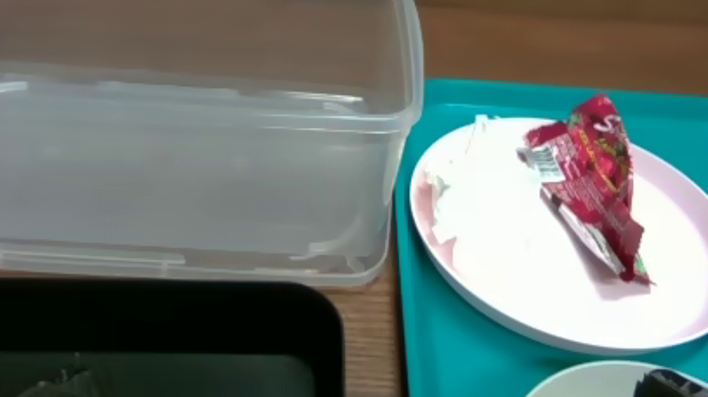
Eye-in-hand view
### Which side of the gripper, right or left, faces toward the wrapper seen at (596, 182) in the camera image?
right

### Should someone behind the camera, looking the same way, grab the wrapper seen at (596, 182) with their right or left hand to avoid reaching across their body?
right

